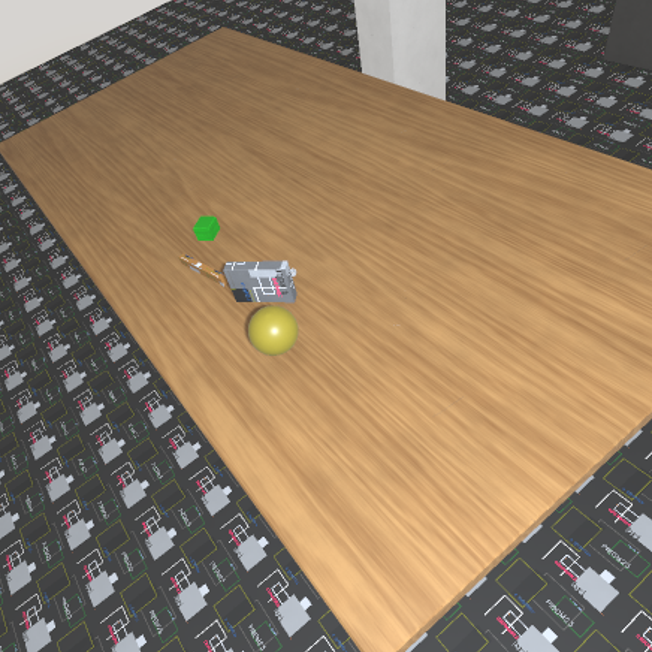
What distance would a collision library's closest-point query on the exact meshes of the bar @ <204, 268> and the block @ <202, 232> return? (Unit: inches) 1.6
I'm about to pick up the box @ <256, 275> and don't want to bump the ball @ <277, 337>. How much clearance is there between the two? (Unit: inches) 1.6
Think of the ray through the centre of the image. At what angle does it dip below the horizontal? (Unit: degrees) 48
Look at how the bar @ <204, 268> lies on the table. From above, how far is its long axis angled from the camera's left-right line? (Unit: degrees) 39
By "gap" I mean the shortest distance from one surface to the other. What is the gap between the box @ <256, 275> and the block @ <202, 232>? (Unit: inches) 5.0
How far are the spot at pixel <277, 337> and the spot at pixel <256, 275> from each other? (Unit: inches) 3.9
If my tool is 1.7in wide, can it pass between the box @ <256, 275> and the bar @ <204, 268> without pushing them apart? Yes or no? no
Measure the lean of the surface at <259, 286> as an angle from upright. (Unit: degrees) 0
